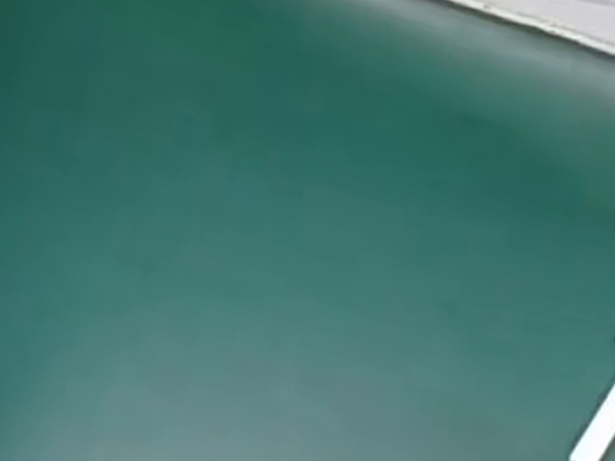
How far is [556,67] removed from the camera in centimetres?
30.3

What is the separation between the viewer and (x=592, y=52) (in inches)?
12.02

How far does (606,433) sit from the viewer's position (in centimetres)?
27.2

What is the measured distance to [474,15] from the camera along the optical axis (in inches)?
12.23

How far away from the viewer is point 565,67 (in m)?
0.30

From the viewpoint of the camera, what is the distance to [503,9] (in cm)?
31.1

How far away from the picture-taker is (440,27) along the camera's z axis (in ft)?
1.02
